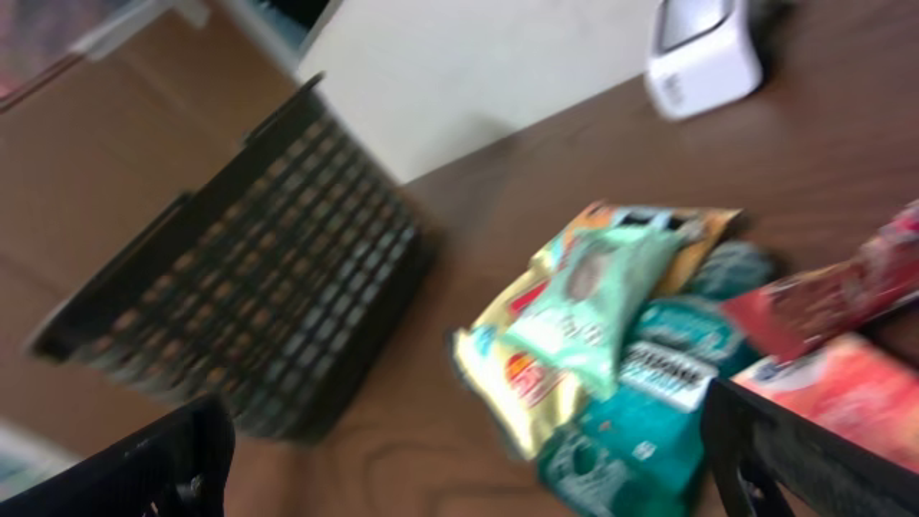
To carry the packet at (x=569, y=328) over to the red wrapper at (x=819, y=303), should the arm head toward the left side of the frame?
no

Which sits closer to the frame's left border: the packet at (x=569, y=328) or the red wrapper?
the packet

